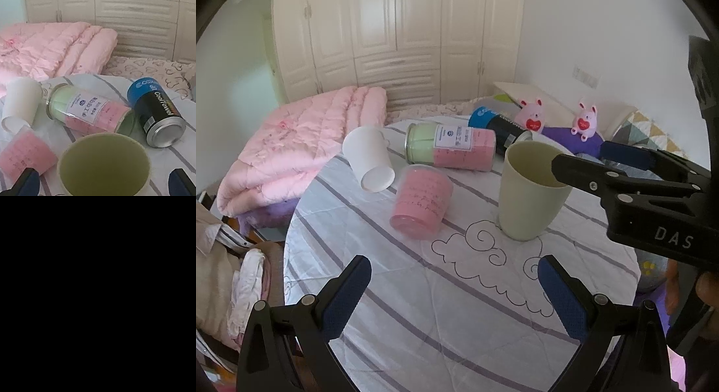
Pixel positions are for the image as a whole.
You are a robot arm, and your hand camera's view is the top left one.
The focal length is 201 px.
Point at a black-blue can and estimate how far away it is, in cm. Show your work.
Position in the image: (155, 114)
Edge pixels: (139, 122), (171, 100)
Apparent size = sqrt((171 - 139)**2 + (122 - 100)**2) = 39 px
Real size ~ 5.8 cm
Distance from the camera = focal length * real size / apparent size = 201 * 5.8 / 39 = 29.9 cm
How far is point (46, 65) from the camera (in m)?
0.91
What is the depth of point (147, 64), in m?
1.41
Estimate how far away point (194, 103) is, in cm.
37.5
